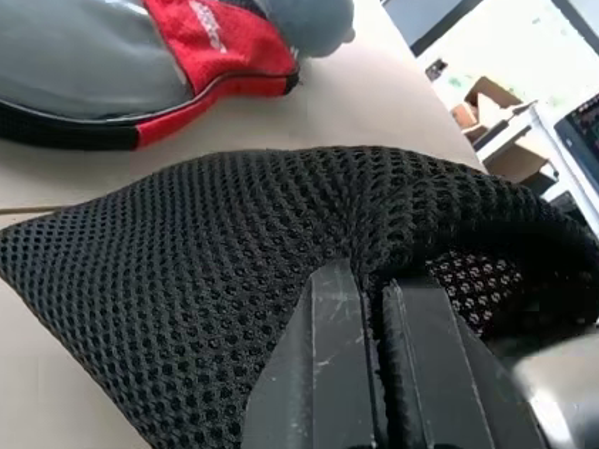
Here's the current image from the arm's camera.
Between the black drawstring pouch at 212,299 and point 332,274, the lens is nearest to point 332,274.
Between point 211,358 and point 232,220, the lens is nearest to point 211,358.
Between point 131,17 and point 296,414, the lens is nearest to point 296,414.
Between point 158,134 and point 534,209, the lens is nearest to point 534,209.
